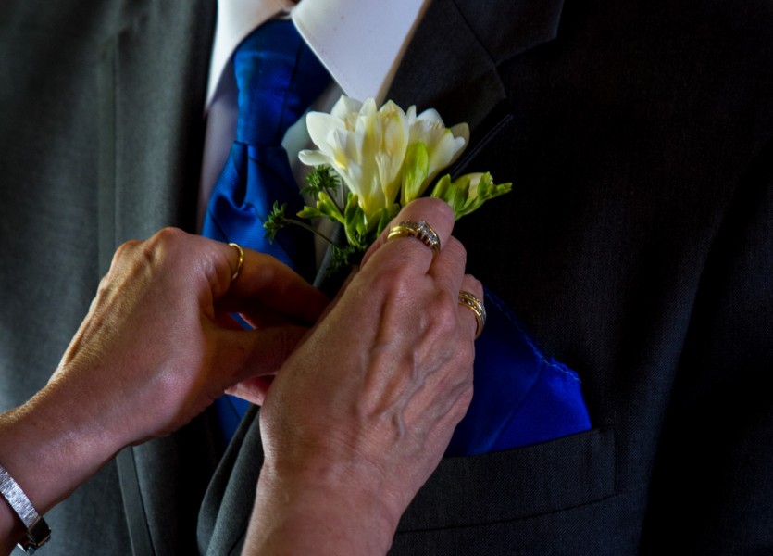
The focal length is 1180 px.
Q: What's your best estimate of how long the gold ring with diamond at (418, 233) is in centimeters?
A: approx. 1.9 cm
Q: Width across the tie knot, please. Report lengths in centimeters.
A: approx. 4.5 cm
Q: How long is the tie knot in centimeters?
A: approx. 6.4 cm
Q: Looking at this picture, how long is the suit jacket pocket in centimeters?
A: approx. 10.1 cm
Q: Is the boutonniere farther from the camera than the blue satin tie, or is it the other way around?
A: the blue satin tie
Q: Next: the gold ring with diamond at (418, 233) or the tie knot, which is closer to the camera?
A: the gold ring with diamond
